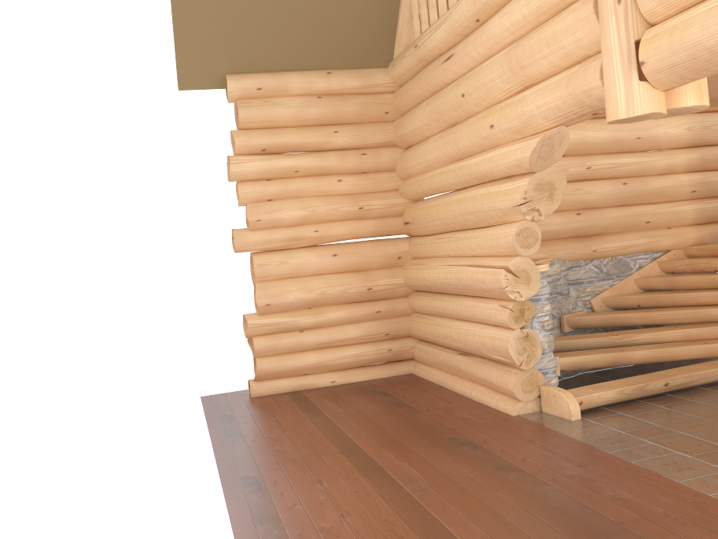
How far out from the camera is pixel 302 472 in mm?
6024

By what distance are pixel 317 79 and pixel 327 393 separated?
4.28 meters

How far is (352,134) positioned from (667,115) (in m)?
5.14

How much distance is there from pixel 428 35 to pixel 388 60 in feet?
5.19

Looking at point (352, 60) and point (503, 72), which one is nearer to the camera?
point (503, 72)

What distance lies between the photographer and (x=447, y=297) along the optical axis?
8805 millimetres

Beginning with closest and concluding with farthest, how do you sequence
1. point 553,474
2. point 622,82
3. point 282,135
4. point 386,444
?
point 622,82 < point 553,474 < point 386,444 < point 282,135

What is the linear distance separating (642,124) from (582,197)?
128 cm

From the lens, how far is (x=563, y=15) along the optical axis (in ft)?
18.4

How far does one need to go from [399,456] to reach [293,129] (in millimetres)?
5110

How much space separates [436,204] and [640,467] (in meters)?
4.36

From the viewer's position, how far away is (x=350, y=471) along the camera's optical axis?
591 centimetres

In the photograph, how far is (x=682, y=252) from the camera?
9.17m

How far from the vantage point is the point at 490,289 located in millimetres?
7371

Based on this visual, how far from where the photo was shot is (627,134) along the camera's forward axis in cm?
877

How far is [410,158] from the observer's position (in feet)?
30.6

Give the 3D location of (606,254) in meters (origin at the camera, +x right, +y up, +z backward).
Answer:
(3.15, 0.19, -8.83)

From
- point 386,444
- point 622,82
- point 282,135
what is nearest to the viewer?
point 622,82

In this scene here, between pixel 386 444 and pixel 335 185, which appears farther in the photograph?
pixel 335 185

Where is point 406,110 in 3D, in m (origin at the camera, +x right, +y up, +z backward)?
(0.66, 2.22, -9.73)

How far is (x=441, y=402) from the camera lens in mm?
8072

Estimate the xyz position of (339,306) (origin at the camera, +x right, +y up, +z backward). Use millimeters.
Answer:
(-277, -522, -9857)
